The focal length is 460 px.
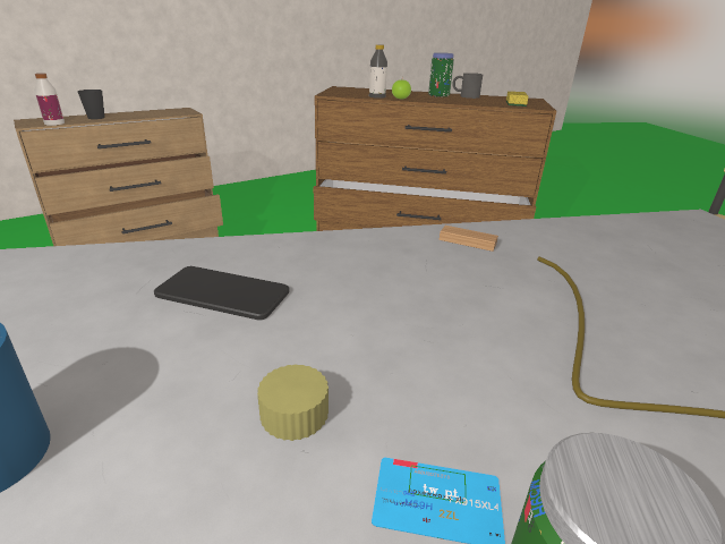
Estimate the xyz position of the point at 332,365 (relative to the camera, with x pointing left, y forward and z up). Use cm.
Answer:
(2.9, 43.5, -8.9)

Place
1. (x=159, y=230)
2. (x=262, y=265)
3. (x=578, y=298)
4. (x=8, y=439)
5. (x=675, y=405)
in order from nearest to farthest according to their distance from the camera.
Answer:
(x=8, y=439) → (x=675, y=405) → (x=578, y=298) → (x=262, y=265) → (x=159, y=230)

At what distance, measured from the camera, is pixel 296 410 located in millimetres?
346

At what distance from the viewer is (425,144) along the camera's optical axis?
1654 mm

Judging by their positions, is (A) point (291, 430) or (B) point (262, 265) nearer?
(A) point (291, 430)

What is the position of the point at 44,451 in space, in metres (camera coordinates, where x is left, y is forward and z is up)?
(0.235, 0.338, -0.133)

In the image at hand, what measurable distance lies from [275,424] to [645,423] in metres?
0.306

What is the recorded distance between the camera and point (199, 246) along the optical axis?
2.115 feet

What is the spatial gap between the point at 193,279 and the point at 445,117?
128.3cm

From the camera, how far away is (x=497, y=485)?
0.327 m

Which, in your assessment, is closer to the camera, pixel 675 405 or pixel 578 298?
pixel 675 405

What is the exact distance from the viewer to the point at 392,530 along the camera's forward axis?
0.297m

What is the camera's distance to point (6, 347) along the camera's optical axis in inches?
11.81

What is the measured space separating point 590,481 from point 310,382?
216 millimetres

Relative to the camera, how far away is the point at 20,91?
226.1 cm

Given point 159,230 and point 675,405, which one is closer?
point 675,405

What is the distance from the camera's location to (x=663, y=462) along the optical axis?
23.0cm

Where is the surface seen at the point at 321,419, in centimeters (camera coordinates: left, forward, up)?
(3.3, 36.3, -11.7)

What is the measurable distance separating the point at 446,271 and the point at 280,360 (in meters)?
0.267

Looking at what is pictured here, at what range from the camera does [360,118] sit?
1650 millimetres

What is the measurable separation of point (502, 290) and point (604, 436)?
0.332 metres

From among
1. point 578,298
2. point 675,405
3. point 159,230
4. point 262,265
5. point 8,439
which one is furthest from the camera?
point 159,230

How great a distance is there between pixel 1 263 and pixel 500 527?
2.118 feet
